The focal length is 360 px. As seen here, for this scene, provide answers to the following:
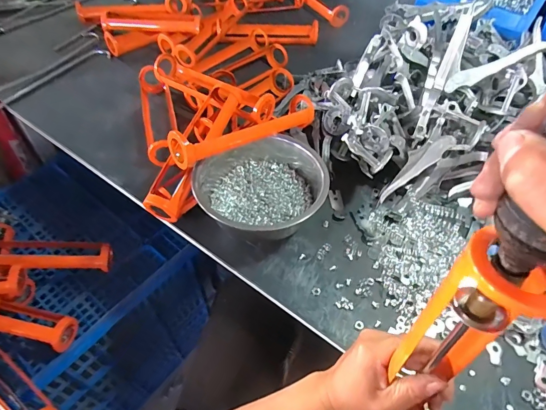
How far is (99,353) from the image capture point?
2.161ft

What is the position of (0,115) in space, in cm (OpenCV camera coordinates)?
(-57.6, -18.9, 75.7)

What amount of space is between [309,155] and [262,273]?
18.0 cm

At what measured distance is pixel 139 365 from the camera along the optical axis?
0.799m

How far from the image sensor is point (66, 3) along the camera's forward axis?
1.005 meters

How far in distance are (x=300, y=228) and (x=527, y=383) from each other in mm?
321

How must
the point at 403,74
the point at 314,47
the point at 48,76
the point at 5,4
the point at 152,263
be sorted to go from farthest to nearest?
1. the point at 5,4
2. the point at 314,47
3. the point at 48,76
4. the point at 152,263
5. the point at 403,74

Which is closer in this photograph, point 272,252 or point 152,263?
point 272,252

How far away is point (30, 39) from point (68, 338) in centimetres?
72.6

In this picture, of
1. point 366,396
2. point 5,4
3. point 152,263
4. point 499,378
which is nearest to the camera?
point 366,396

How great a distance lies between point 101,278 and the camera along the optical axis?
69.2 cm

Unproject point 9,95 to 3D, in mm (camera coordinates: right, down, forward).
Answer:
(-536, -223, 731)

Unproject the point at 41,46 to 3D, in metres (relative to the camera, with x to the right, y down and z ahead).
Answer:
(-0.569, -0.391, 0.883)

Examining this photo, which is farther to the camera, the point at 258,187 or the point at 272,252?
the point at 258,187

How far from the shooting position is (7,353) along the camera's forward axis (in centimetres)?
60.9

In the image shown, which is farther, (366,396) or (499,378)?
(499,378)

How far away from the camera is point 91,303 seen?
2.176 ft

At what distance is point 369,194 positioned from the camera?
22.71 inches

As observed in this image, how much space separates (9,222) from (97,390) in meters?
0.387

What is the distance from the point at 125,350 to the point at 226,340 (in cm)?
33.4

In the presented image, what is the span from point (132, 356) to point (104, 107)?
0.526 meters

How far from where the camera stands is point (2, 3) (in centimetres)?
105.0

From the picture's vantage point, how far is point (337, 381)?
0.324 m
